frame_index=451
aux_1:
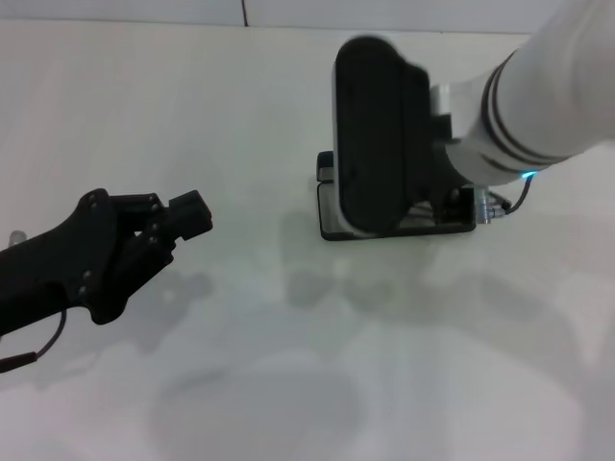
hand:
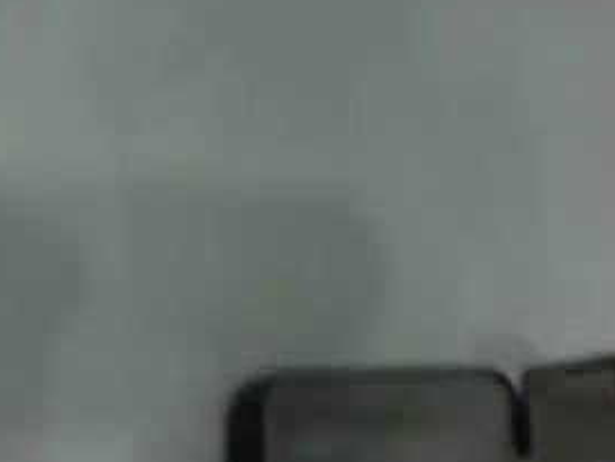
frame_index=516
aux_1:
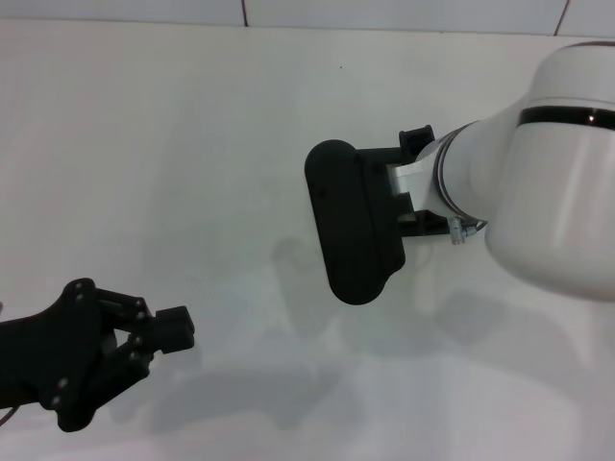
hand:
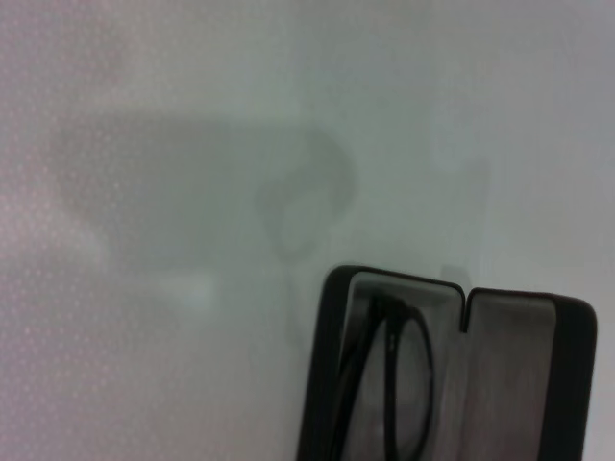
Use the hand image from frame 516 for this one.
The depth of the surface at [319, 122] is 8.2 inches.
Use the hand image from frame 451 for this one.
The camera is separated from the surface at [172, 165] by 10.7 inches.
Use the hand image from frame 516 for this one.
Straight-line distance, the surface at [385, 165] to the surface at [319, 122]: 1.4 inches.
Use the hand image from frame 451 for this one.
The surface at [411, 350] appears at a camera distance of 11.7 inches.
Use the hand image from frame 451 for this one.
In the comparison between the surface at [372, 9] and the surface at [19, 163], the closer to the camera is the surface at [19, 163].
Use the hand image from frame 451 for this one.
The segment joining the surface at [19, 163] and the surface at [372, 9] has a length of 3.7 inches.
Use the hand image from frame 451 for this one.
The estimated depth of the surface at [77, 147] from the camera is 10.3 inches.
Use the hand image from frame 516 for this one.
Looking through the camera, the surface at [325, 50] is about 8.2 inches away.
